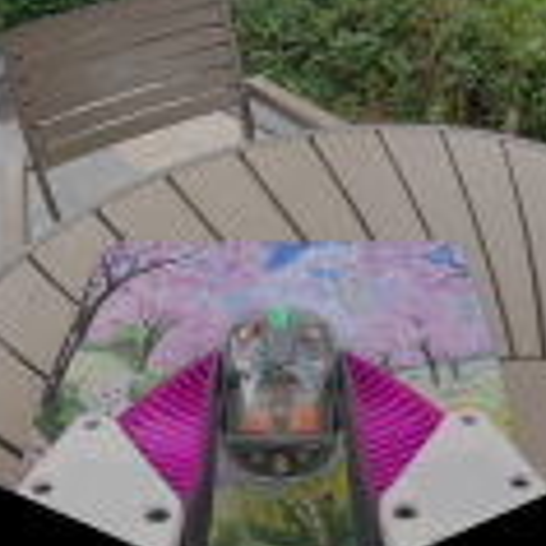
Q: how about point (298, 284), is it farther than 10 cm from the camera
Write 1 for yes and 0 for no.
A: 1
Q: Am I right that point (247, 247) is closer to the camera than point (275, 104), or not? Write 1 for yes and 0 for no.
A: 1
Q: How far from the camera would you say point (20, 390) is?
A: 21.6 cm, roughly.
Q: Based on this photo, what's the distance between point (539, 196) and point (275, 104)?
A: Somewhere around 59.1 cm.
